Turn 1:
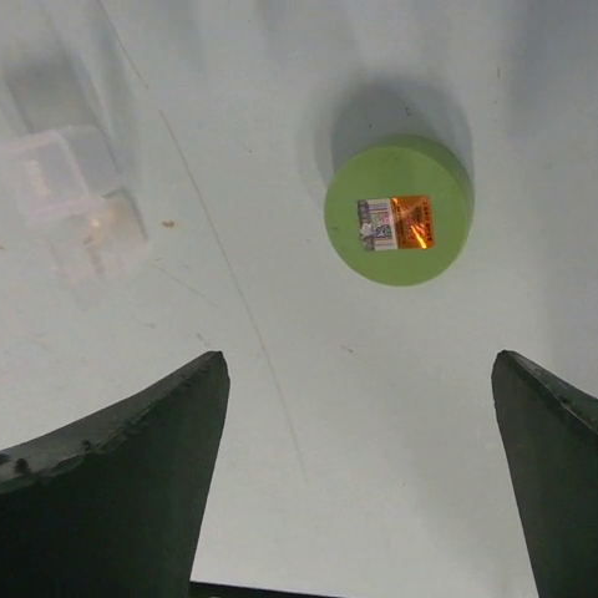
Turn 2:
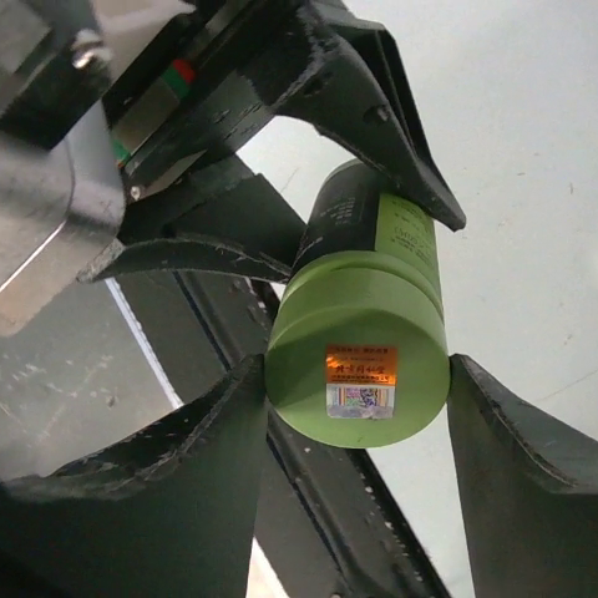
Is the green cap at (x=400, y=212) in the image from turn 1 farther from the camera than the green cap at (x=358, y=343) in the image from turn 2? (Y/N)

Y

